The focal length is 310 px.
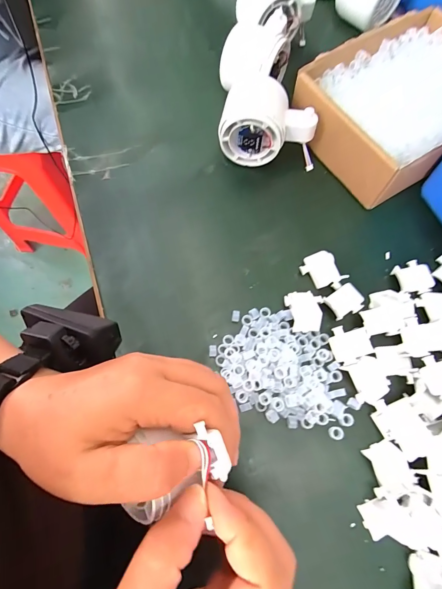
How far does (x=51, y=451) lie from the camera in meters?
0.145

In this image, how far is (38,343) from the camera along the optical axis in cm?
21.2

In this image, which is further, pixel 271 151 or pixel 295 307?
pixel 271 151

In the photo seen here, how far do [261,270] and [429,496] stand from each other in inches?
7.70

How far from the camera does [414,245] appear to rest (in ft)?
0.940

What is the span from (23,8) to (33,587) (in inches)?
31.74

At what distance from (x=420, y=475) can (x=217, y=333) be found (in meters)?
0.171

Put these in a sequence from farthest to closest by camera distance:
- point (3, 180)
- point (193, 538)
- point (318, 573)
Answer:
point (3, 180), point (318, 573), point (193, 538)

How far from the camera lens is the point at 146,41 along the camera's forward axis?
0.397 metres

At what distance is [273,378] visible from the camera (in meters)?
0.232

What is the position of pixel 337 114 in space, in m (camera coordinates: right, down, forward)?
(0.097, -0.150, 0.266)

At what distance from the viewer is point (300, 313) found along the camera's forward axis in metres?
0.254

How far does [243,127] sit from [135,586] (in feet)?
1.029

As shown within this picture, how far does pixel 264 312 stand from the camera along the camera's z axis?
10.06 inches

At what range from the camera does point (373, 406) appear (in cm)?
23.1

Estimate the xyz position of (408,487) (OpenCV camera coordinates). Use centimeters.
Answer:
(12.7, 13.1, 21.3)

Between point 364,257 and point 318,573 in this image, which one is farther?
point 364,257

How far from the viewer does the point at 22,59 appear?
0.558 metres

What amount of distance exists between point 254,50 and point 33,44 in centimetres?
53.5

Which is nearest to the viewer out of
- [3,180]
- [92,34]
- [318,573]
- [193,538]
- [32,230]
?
[193,538]

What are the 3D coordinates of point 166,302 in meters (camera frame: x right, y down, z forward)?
(-0.046, 0.007, 0.258)

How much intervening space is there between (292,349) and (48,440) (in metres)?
0.168

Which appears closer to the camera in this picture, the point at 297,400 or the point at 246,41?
the point at 297,400
